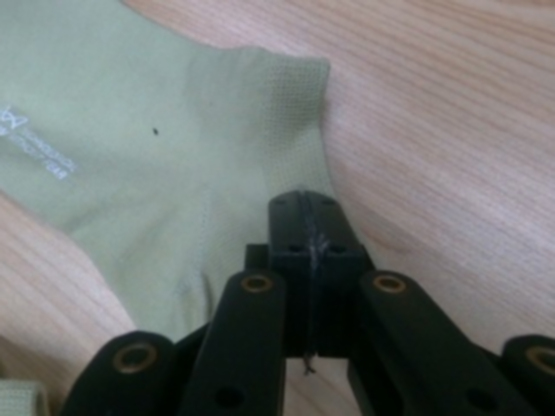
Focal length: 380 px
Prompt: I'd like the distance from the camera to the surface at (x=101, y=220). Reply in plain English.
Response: From the viewpoint of this photo, the surface at (x=101, y=220) is 120 millimetres away.

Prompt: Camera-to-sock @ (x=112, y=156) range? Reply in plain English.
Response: The range from the camera to the sock @ (x=112, y=156) is 123 millimetres.

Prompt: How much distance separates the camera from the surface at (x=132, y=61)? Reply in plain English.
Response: From the lens, the surface at (x=132, y=61) is about 129 millimetres away.

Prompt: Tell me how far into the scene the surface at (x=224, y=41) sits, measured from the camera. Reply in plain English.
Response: The surface at (x=224, y=41) has a depth from the camera of 128 millimetres.

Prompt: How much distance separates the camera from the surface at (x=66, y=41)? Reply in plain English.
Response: The surface at (x=66, y=41) appears at a camera distance of 133 millimetres.

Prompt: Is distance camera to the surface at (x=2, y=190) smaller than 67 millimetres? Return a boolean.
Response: False

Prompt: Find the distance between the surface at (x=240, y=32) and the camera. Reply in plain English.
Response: Relative to the camera, the surface at (x=240, y=32) sits at a depth of 128 millimetres.

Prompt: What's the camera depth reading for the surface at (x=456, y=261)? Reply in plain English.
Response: Seen from the camera, the surface at (x=456, y=261) lies at a depth of 111 millimetres.

